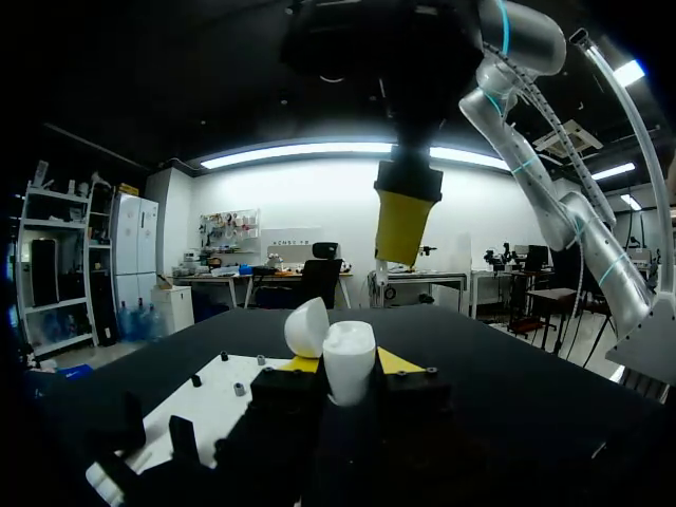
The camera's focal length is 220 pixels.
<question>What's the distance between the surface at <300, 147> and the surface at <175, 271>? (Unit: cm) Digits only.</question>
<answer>258.3</answer>
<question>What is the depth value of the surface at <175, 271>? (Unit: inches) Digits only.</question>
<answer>101.1</answer>
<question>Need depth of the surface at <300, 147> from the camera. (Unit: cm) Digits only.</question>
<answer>262.3</answer>
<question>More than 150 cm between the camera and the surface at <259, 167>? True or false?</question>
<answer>true</answer>
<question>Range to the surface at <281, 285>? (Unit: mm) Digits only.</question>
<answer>2656</answer>
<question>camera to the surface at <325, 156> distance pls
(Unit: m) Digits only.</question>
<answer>3.121</answer>
